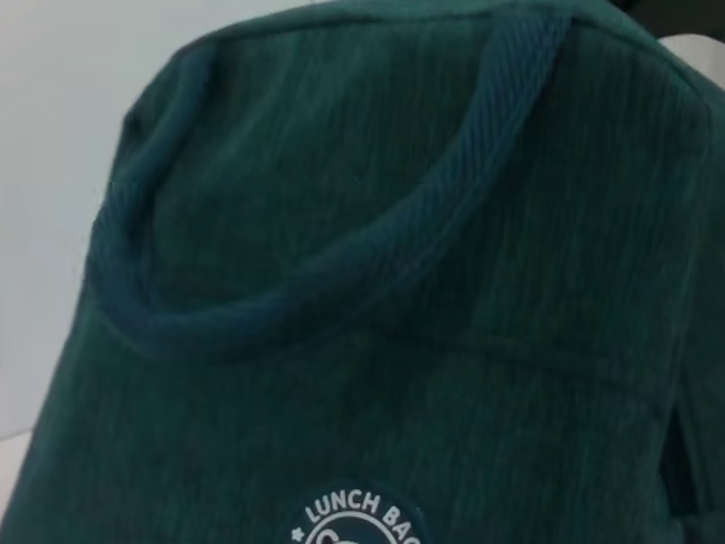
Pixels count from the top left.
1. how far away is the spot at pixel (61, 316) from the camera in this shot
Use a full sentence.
The spot at pixel (61, 316) sits 51.4cm from the camera.
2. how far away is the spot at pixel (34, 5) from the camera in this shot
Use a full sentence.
The spot at pixel (34, 5) sits 47.5cm from the camera.
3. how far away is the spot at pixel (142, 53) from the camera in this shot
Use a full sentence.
The spot at pixel (142, 53) sits 53.7cm from the camera.
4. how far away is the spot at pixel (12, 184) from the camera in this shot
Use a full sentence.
The spot at pixel (12, 184) sits 47.8cm from the camera.
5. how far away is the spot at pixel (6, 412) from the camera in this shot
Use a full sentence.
The spot at pixel (6, 412) sits 49.3cm from the camera.
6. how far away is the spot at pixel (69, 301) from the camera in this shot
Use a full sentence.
The spot at pixel (69, 301) sits 51.7cm from the camera.
